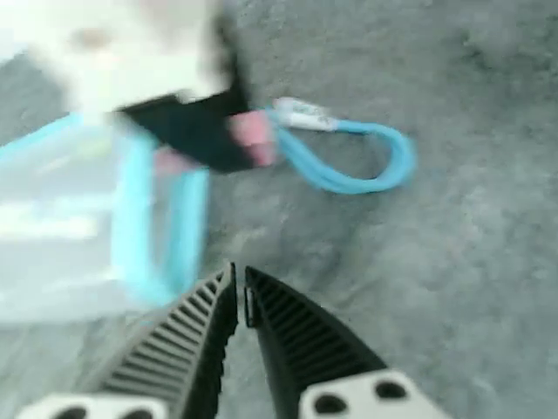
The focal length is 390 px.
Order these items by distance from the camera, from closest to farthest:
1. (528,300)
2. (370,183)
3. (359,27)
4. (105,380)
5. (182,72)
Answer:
(105,380), (182,72), (528,300), (370,183), (359,27)

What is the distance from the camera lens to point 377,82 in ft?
0.74

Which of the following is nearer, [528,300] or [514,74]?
[528,300]

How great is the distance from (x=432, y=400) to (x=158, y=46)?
0.507 feet

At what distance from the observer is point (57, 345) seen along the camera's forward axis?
8.69 inches

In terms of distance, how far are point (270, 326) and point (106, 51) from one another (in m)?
0.08

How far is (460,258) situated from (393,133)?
0.228ft

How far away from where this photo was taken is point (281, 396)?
8.2 centimetres

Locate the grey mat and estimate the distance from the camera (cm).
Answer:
(489, 263), 16.6 cm

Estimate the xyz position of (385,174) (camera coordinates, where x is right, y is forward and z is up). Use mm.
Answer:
(53, 194, 18)

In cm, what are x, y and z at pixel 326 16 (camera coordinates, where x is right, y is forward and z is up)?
(3.2, 26.1, 12.9)

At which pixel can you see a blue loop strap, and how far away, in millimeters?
(366, 167), 204 millimeters

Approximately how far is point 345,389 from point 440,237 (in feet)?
0.40

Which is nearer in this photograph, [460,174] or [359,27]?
[460,174]

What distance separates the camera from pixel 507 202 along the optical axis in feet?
0.57

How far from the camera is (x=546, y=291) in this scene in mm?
156

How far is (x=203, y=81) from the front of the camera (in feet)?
0.37

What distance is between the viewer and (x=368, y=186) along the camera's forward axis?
19.0cm

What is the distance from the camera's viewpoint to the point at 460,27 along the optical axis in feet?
0.73
